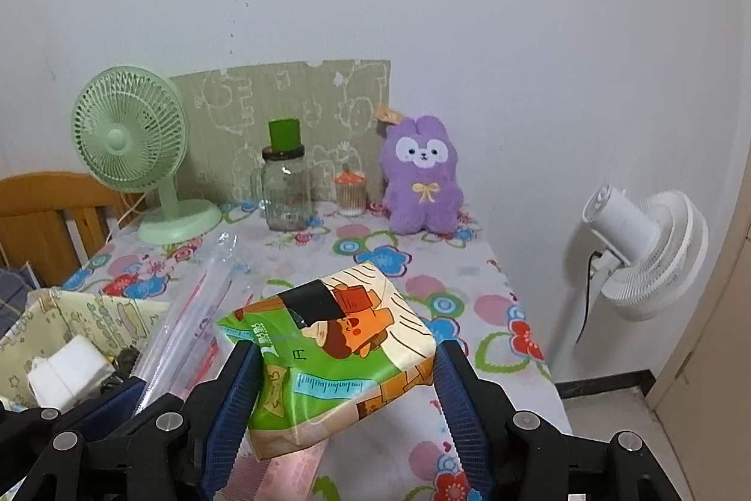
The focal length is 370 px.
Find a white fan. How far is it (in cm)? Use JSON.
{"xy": [645, 245], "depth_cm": 54.0}
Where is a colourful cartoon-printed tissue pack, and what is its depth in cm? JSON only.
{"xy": [339, 354], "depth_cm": 12.0}
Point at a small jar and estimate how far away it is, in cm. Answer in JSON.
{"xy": [351, 194], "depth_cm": 66.1}
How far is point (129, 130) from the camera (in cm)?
46.3
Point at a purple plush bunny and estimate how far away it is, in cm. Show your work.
Position in the image: (423, 182)
Edges: (383, 174), (456, 169)
Span in the image = sqrt((456 - 383)**2 + (174 - 169)**2) = 73 px
Physical span ~ 12.8 cm
Distance = focal length * physical span / span in the image = 370 * 12.8 / 73 = 64.9 cm
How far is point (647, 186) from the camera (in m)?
0.672
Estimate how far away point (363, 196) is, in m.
0.672
